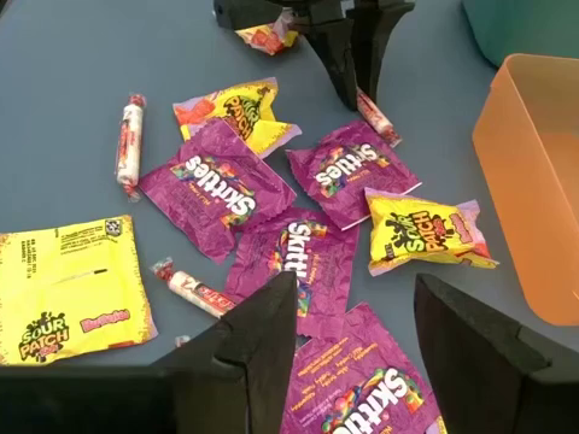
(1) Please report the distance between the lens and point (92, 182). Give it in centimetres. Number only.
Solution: 26.2
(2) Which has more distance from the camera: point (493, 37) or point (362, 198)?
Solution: point (493, 37)
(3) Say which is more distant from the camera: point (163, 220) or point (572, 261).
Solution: point (163, 220)
